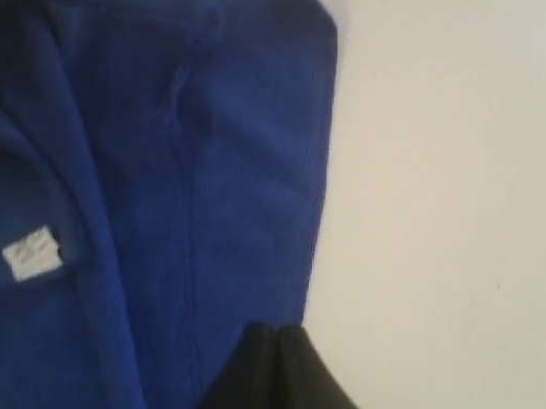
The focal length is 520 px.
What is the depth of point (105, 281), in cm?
25.7
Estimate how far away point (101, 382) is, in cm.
25.4
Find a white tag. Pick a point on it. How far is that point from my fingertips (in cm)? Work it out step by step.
Where the fingertips would meet: at (271, 365), depth: about 12.0 cm
White tag: at (33, 256), depth: about 25.7 cm
Ahead = object depth - fingertip depth = 25.7 - 12.0 = 13.7 cm
Right of the fingertips: about -11.8 cm
Down from the fingertips: about -1.7 cm
Straight-line distance = sqrt(ahead^2 + right^2 + down^2) = sqrt(13.7^2 + (-11.8)^2 + (-1.7)^2) = 18.2 cm
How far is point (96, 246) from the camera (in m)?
0.257
